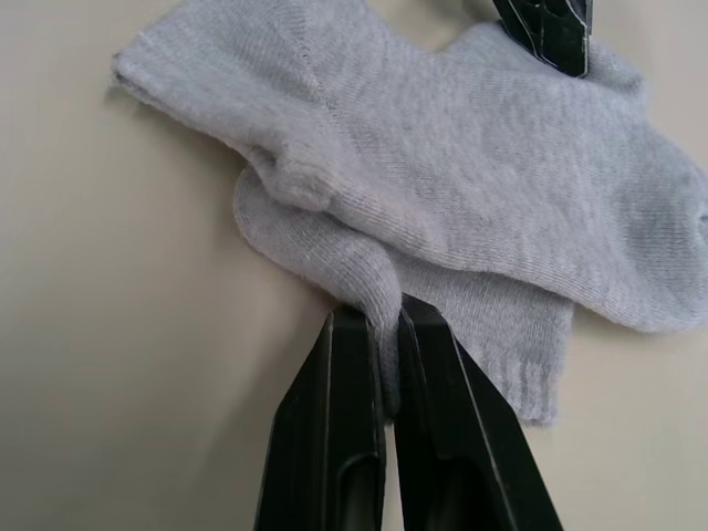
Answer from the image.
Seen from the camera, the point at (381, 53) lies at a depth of 116 millimetres.
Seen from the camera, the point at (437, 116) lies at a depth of 118 millimetres.
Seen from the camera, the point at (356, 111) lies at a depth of 107 millimetres.
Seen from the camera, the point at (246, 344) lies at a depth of 96 millimetres.
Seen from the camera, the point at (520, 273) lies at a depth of 101 millimetres.
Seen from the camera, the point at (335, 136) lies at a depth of 99 millimetres.
